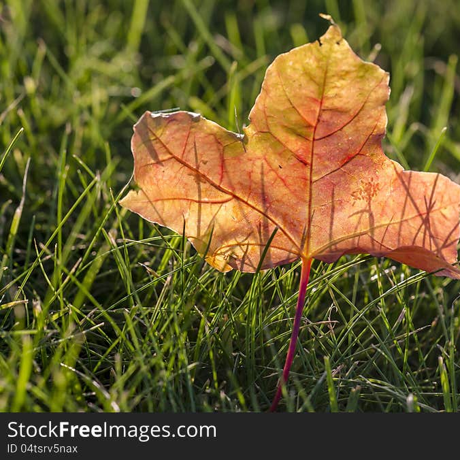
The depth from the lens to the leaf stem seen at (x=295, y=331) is 30.6 cm.
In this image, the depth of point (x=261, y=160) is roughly 30.8 cm.
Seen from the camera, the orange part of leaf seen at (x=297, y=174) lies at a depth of 31.0 cm.
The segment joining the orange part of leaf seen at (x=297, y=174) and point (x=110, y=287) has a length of 10.1 cm.
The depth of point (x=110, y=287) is 37.2 cm.
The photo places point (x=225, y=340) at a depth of 33.1 cm.
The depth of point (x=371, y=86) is 29.5 cm.
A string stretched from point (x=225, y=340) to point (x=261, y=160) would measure 6.3 cm.
